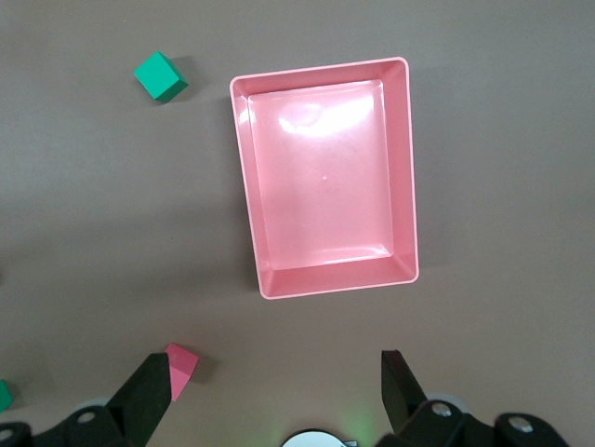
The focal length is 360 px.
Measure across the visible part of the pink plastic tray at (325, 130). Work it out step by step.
True size: about 32.7 cm
Opposite edges: (317, 67), (344, 289)
Size in the image = sqrt((344 - 317)^2 + (289 - 67)^2) = 224 px
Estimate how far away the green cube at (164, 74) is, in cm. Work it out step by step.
True size: about 5.5 cm
Opposite edges: (146, 89), (175, 66)
Size in the image = sqrt((175 - 146)^2 + (89 - 66)^2) = 37 px
Depth = focal length * true size / size in the image = 360 * 5.5 / 37 = 53.5 cm
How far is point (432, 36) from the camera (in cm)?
55.8
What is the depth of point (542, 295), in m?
0.659
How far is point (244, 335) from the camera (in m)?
0.669
